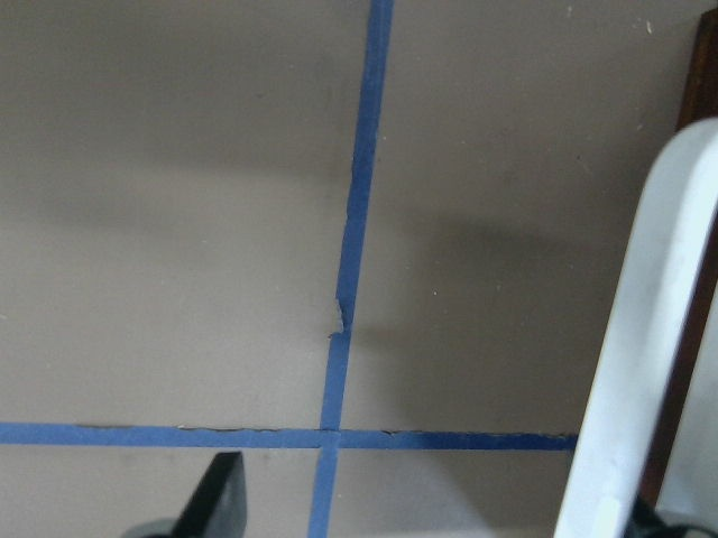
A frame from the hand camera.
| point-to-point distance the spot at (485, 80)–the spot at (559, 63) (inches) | 1.5 |
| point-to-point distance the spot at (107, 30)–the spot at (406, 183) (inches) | 5.4 |
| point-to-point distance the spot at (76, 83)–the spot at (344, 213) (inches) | 4.7 |
